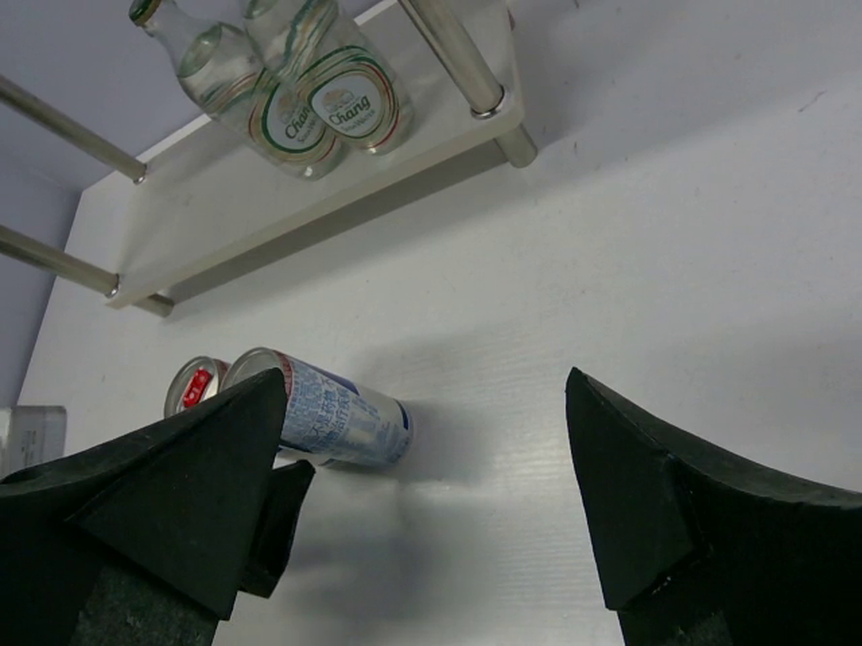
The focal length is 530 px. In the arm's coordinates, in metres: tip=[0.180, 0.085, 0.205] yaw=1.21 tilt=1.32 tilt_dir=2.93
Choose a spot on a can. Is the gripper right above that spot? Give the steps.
Can: pixel (342, 420)
Where the gripper would land: (614, 469)
Gap right in the picture ≈ -0.139 m
Gap up in the picture ≈ 0.029 m
Picture right, in the arm's axes = (cos(yaw), sin(yaw)) = (cos(1.21), sin(1.21)) = (0.353, 0.936)
Picture up, in the arm's axes = (-sin(yaw), cos(yaw)) = (-0.936, 0.353)
Move = gap right × picture right + gap up × picture up = -0.139 × (0.353, 0.936) + 0.029 × (-0.936, 0.353) = (-0.076, -0.120) m
Goal = tip + move = (0.180, 0.085) + (-0.076, -0.120) = (0.104, -0.035) m
Length of the move = √((-0.076)² + (-0.120)²) = 0.142 m
Lined up (within 0.02 m)? 0.142 ≥ 0.02, so no
